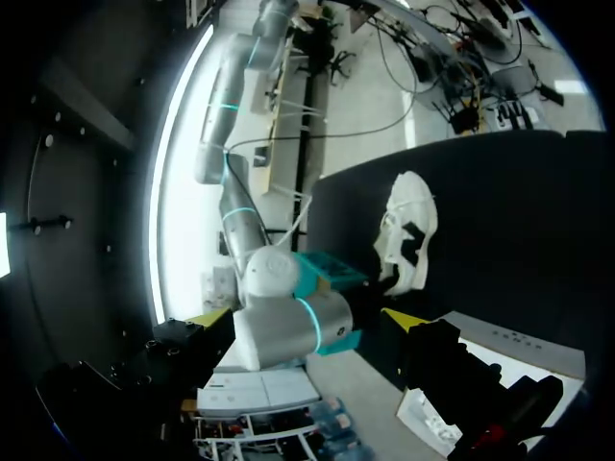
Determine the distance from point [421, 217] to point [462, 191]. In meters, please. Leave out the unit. 0.12
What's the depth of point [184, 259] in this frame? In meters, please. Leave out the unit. 2.93
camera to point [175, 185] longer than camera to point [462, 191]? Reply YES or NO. YES
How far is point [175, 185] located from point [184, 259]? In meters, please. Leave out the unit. 1.24
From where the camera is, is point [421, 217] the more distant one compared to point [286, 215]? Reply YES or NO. NO
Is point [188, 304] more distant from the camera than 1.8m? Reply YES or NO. YES
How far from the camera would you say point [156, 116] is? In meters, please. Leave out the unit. 2.15
